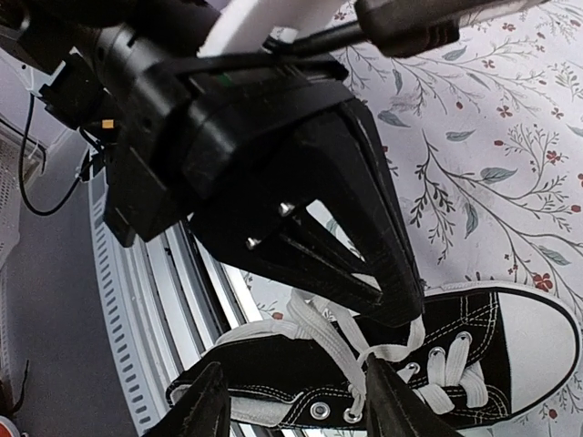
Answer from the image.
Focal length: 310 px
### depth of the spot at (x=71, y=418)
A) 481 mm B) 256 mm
B) 256 mm

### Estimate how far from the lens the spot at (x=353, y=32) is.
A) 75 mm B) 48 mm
A) 75 mm

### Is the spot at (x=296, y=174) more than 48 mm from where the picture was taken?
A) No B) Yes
B) Yes

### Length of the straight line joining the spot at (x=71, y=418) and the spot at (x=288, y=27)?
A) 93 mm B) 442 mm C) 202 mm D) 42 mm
B) 442 mm

